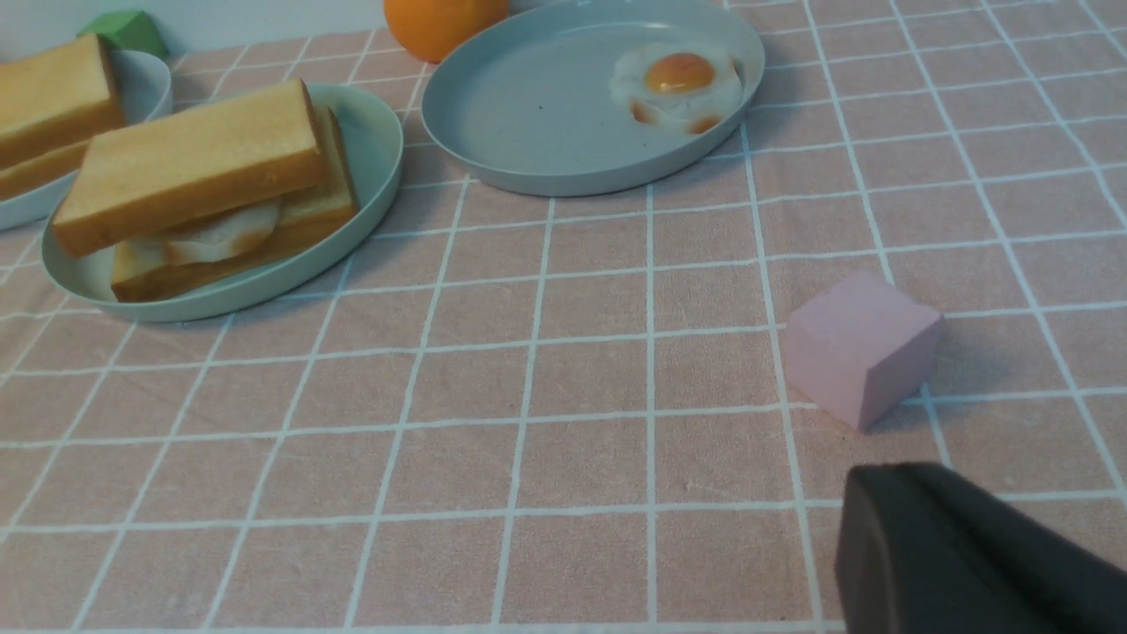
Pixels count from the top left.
Question: which of the orange yolk at pixel (682,71) and the pink cube at pixel (863,333) does the camera see from farther away
Answer: The orange yolk

Question: What's the minimum gripper opening that fits around the pink cube at pixel (863,333)? Give it in centimeters.
Answer: ~5.0 cm

Question: How distant is the pale plate at pixel (522,115) from the orange yolk at pixel (682,71)? Give it in centimeters.
Answer: ~9.1 cm

Question: Let me know the depth of the pale plate at pixel (522,115). Give it in centimeters.
Answer: ~44.6 cm

Question: Determine the distance from the pink cube at pixel (863,333) to the mint-green plate at pixel (370,121). Give it in centimeters.
Answer: ~30.7 cm

